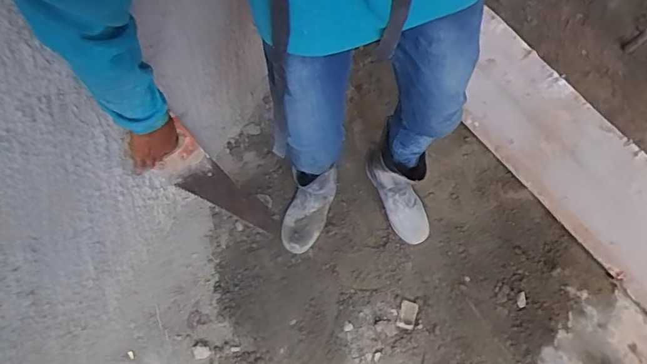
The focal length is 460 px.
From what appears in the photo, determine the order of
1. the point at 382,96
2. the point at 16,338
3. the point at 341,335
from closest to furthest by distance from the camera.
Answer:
the point at 16,338 → the point at 341,335 → the point at 382,96

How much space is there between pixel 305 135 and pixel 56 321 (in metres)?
0.592

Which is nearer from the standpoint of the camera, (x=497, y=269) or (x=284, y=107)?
(x=284, y=107)

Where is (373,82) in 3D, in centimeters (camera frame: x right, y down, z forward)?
(14.7, -29.5, 136.0)

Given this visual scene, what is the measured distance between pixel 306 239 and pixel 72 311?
52.8cm

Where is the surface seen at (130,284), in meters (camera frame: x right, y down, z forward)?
(-0.444, 0.235, 1.057)

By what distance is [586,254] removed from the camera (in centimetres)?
116.0

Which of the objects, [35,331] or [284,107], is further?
[35,331]

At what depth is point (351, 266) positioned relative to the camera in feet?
3.887

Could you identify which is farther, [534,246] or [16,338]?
[534,246]

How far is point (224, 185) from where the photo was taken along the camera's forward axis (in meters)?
1.049

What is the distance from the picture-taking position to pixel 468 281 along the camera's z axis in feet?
3.857

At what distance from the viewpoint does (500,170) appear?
1245 mm

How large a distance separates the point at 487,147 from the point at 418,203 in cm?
26.0

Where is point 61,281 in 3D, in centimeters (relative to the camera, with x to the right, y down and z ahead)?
(-47.3, 17.9, 82.8)

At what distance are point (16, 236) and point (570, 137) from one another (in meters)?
1.301

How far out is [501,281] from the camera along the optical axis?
1178 mm

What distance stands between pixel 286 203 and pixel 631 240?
889 millimetres

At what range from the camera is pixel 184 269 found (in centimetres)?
112.9

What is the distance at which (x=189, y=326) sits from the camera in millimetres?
1124

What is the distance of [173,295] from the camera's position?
1.143 m

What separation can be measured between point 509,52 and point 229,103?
0.828m

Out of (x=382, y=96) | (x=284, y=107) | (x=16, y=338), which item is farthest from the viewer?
(x=382, y=96)
